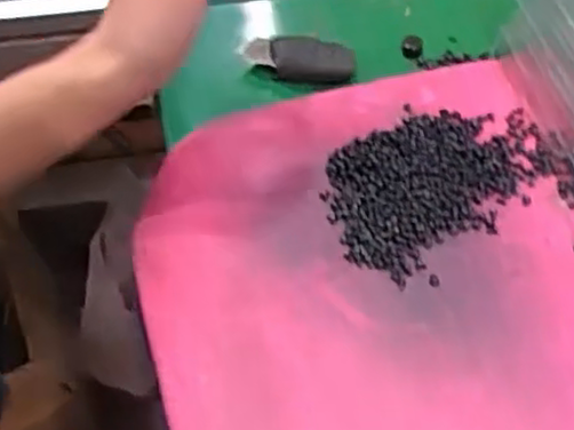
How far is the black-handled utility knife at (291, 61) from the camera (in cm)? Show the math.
Edge pixels: (242, 54), (356, 64)
True span across the line of sight ≈ 7.5 cm
Apparent span = sqrt((356 - 242)^2 + (64 - 54)^2) = 114 px
Focal length ≈ 820 px
Depth = focal length * true span / apparent span = 820 * 7.5 / 114 = 53.9 cm
